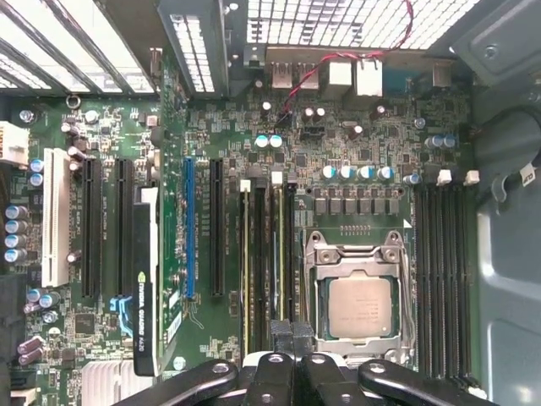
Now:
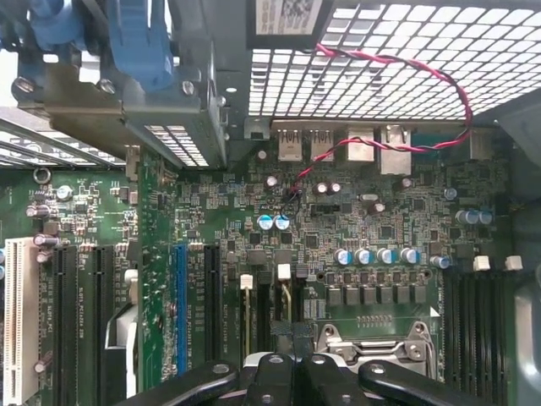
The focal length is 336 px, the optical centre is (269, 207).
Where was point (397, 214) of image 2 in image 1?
[374, 139]
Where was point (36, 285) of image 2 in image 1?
[68, 192]
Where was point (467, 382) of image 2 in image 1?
[435, 283]
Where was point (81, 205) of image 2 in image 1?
[106, 127]
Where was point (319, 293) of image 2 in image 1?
[308, 204]
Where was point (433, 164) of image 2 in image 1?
[405, 98]
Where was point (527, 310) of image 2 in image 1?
[486, 223]
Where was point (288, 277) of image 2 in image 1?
[280, 183]
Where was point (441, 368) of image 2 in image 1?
[413, 272]
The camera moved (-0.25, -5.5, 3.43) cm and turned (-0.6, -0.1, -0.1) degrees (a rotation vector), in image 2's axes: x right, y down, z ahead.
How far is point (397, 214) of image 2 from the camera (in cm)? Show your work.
Match in image 1: (374, 139)
Lens distortion: small
Corrected for the turn = (374, 139) rotated by (0.6, 0.1, 0.1) degrees = (375, 135)
Shift in y = 135 - 214 = -79 px
Pixels from centre = 135 - 207 = -72 px
Depth = (focal length × move down - pixels from centre × move ahead) / shift = (336 × (-5.5) - (-72) × 3.43) / (-79) = (-1848 - (-246.96)) / (-79) = -1601.04 / (-79) = 20.3 cm
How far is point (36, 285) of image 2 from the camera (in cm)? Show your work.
Match in image 1: (68, 192)
Lens distortion: small
Corrected for the turn = (68, 192) rotated by (0.6, 0.1, 0.1) degrees = (69, 188)
Shift in y = 188 - 285 = -97 px
Pixels from centre = 188 - 207 = -19 px
Depth = (focal length × move down - pixels from centre × move ahead) / shift = (336 × (-5.5) - (-19) × 3.43) / (-97) = (-1848 - (-65.17)) / (-97) = -1782.83 / (-97) = 18.4 cm
